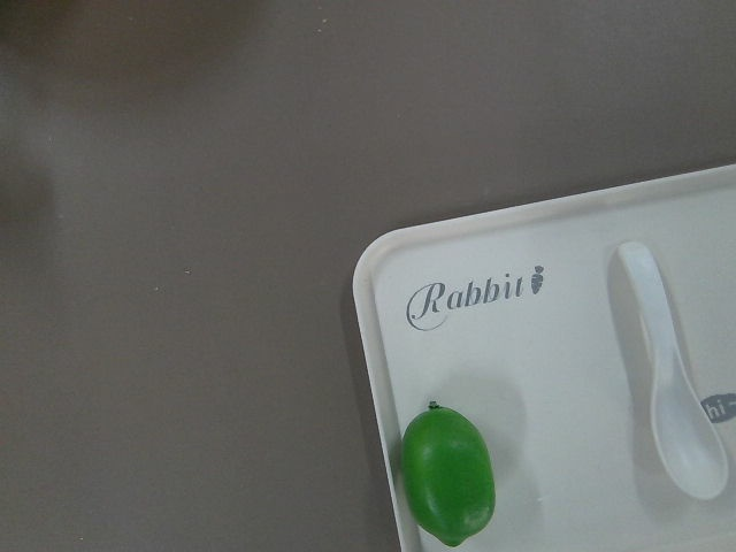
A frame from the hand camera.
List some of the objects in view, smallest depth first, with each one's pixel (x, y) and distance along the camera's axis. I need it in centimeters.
- green lime: [449, 482]; 27.7 cm
- white spoon: [689, 447]; 30.4 cm
- white tray: [516, 321]; 32.5 cm

